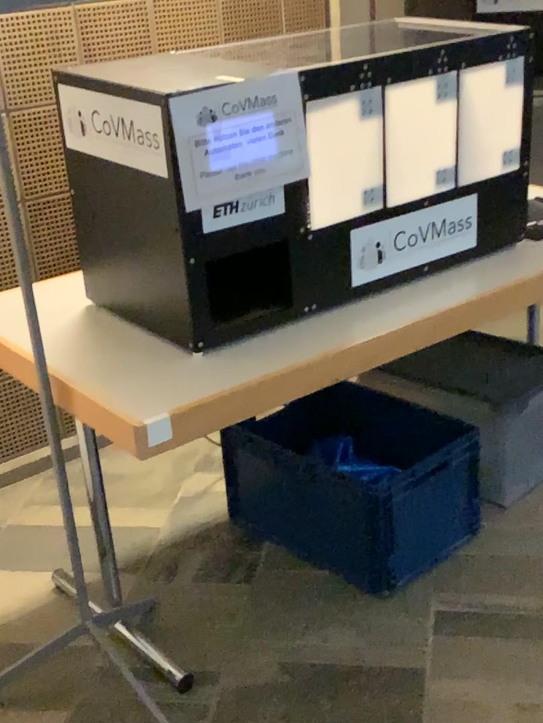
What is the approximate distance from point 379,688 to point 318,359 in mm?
735

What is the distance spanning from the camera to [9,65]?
116 inches

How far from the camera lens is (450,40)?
7.94 ft

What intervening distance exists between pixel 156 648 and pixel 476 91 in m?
1.47

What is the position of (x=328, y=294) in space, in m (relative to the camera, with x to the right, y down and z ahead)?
(0.13, -0.15, 2.34)

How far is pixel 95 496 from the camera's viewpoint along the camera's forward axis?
8.19 feet

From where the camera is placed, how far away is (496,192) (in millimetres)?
2583

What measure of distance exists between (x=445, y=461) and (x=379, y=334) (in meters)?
0.57

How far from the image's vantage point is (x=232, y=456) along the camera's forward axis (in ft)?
9.42

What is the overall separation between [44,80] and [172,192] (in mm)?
1138

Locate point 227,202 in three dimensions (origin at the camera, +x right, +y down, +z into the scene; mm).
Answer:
(-85, -308, 2093)

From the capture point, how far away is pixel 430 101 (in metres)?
2.37

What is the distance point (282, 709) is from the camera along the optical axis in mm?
2254

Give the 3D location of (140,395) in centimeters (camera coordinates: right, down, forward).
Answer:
(-24, 6, 199)

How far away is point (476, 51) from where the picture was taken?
242cm

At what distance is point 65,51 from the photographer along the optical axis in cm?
305

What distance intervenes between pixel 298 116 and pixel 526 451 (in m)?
1.26
